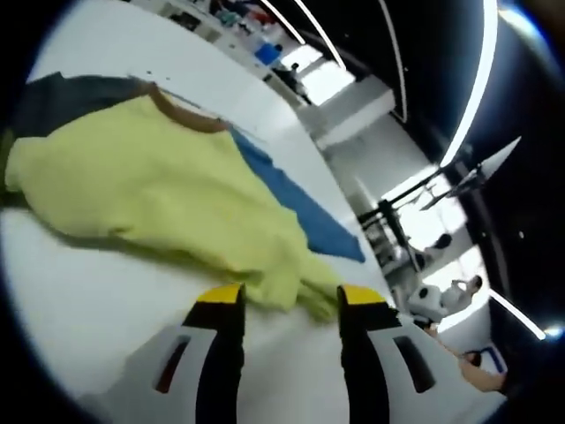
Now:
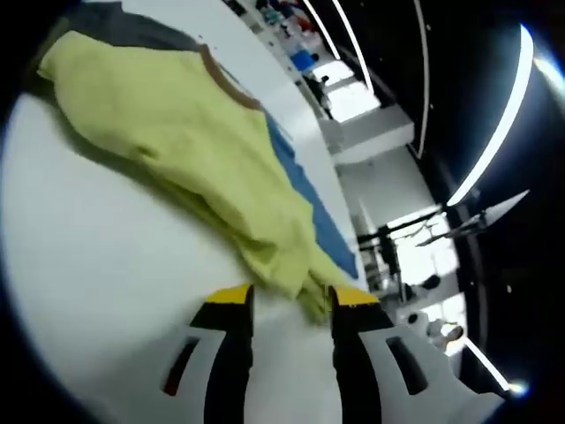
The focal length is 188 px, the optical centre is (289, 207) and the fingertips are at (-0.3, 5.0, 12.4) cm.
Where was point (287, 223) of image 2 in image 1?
[271, 243]
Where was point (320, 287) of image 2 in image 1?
[319, 292]
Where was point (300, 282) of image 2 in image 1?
[294, 294]
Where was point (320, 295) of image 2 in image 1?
[319, 299]
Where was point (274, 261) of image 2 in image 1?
[264, 284]
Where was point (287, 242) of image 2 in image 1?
[274, 262]
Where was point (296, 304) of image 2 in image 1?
[295, 311]
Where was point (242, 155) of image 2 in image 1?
[211, 189]
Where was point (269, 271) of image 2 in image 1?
[260, 294]
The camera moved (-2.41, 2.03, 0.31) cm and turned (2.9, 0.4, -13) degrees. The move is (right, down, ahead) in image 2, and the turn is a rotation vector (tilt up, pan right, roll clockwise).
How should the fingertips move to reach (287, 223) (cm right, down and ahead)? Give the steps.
In image 1: (271, 243)
Lens distortion: small
Without the rotation = (271, 243) rotated by (-2.9, -0.4, 13) degrees = (261, 248)
Shift in x = 261 - 287 = -26 px
Pixels from centre = 261 - 289 = -28 px
Depth = (focal length * move right - pixels from centre * move ahead) / shift = (188 * (-2.41) - (-28) * 0.31) / (-26) = (-453.08 - (-8.68)) / (-26) = -444.4 / (-26) = 17.1 cm
Right of the camera = (x - centre x) * depth / focal length = (287 - 289) * 17.1 / 188 = -0.2 cm
Down from the camera = (y - centre y) * depth / focal length = (223 - 207) * 17.1 / 188 = 1.5 cm
From the fingertips = (right, down, depth) - fingertips = (-0.2, 1.5, 17.1) - (-0.3, 5.0, 12.4) = (0.1, -3.5, 4.7) cm
Is that point where the fingertips would close? no
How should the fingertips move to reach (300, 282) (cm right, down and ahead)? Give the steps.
In image 1: (294, 294)
Lens distortion: too large to triangulate
Depth ≈ 14.1 cm
Right of the camera ≈ 0.9 cm
Down from the camera ≈ 5.9 cm
From the fingertips = (right, down, depth) - fingertips = (0.9, 5.9, 14.1) - (-0.3, 5.0, 12.4) = (1.2, 0.9, 1.7) cm
Is that point where the fingertips would close? no
